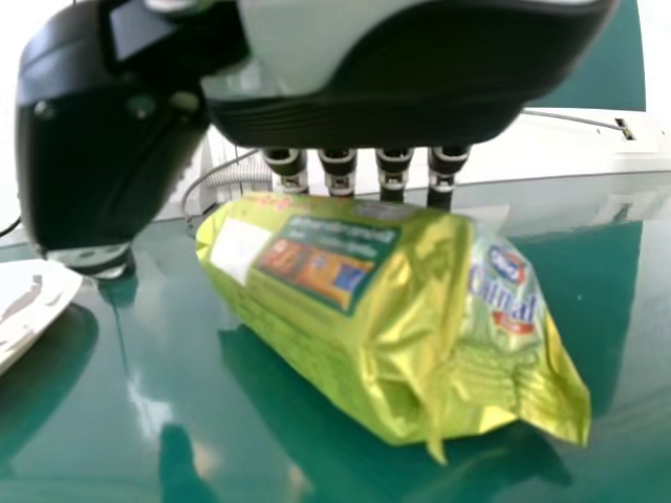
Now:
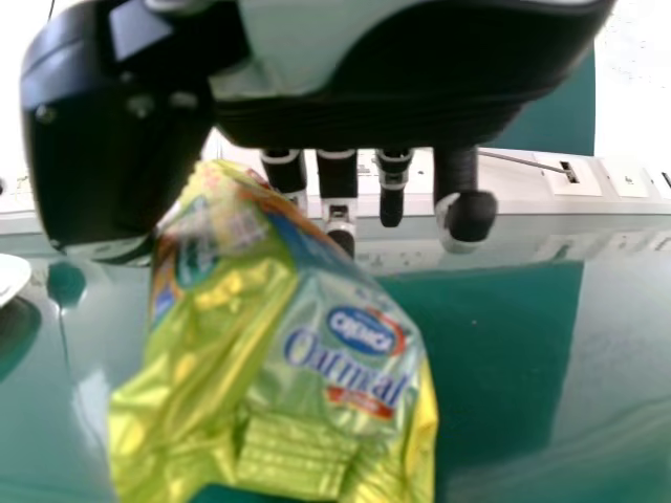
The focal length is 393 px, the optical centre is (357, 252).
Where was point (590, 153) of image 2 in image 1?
[642, 109]
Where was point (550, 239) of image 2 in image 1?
[610, 200]
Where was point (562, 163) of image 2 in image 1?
[617, 120]
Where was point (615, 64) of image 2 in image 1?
[658, 16]
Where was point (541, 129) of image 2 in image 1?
[591, 85]
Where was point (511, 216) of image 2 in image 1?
[569, 178]
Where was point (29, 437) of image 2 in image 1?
[95, 457]
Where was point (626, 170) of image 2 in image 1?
out of view
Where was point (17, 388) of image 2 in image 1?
[77, 402]
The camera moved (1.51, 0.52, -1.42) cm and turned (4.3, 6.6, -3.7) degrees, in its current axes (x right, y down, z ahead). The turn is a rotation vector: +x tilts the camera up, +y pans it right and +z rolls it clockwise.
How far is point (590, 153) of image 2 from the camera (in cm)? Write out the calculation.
Same point in image 1: (642, 109)
Lens distortion: too large to triangulate
Depth by eye ≈ 67.3 cm
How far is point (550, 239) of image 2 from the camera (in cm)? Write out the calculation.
Same point in image 1: (610, 200)
Lens distortion: too large to triangulate
Depth by eye ≈ 46.0 cm
